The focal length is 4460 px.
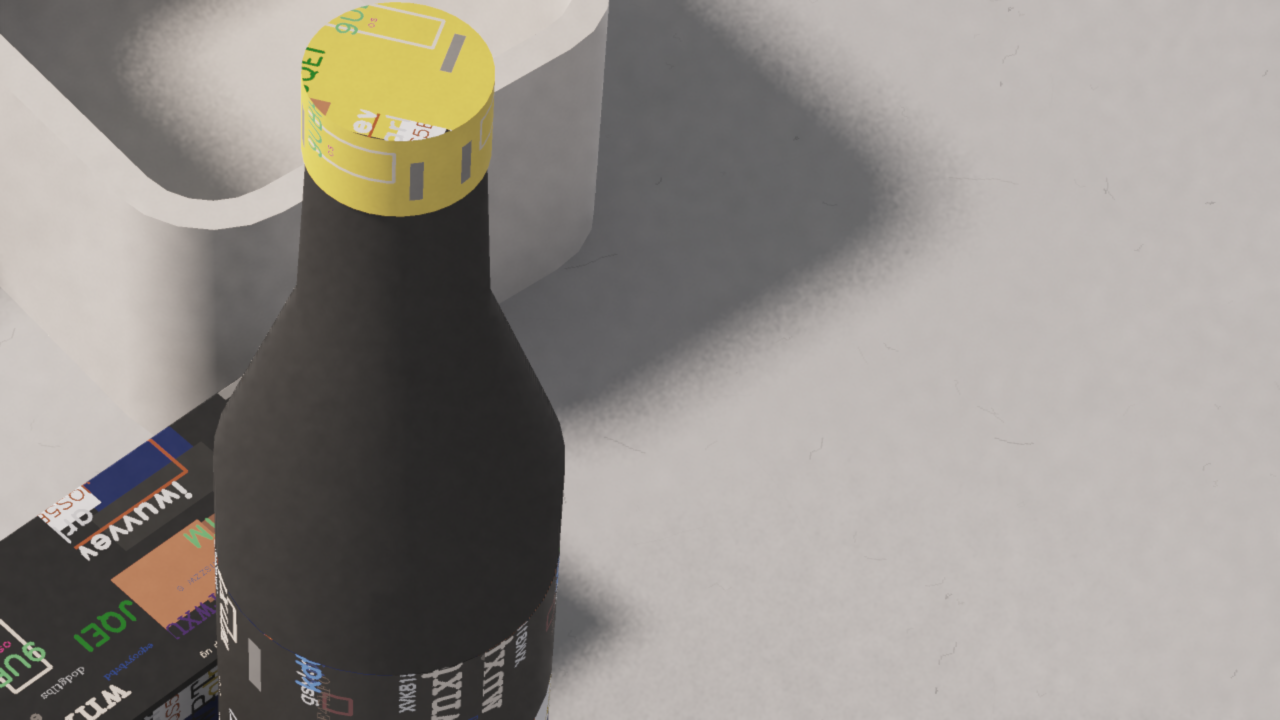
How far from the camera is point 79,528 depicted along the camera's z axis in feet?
2.851

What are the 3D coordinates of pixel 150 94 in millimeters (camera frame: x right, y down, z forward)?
(-110, -59, 997)

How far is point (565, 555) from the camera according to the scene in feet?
3.025

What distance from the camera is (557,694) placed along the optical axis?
89.9cm

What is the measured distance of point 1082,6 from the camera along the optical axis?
1037 mm

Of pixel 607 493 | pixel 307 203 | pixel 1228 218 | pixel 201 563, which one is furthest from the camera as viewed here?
pixel 1228 218

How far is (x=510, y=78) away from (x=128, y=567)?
0.435ft

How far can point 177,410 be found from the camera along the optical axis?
3.042 feet

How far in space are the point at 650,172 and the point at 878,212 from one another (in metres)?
0.052

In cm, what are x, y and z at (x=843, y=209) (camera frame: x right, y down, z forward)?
(4.5, -3.3, 99.0)

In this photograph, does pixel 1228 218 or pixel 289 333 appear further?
pixel 1228 218

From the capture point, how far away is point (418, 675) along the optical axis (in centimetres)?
75.8

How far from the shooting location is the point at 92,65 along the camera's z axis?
100.2 centimetres

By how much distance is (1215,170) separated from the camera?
3.296 feet

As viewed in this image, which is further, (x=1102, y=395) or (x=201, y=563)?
(x=1102, y=395)

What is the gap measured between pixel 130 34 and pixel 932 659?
24.2cm

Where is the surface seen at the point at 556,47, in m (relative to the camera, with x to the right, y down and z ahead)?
(-0.017, -0.065, 0.922)

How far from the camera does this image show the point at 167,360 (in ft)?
3.006

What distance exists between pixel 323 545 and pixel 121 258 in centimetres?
18.1

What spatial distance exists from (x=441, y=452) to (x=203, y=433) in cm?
16.7

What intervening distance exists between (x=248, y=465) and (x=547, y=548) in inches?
2.14

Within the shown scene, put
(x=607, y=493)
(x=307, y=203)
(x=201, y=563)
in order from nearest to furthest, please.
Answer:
1. (x=307, y=203)
2. (x=201, y=563)
3. (x=607, y=493)
